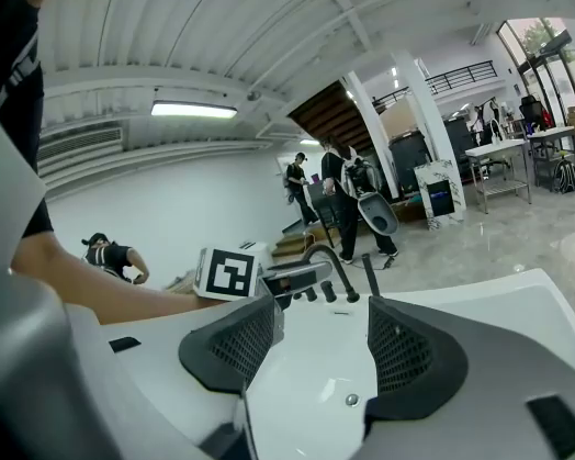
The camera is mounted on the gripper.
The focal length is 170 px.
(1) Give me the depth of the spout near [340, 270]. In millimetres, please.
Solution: 572 millimetres
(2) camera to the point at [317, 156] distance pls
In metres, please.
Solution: 5.416 metres
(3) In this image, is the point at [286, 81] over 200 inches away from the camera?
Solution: No
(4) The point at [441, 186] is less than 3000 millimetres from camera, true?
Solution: Yes
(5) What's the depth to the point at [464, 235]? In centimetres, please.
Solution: 116.0 centimetres
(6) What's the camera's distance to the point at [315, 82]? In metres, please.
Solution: 2.032 metres
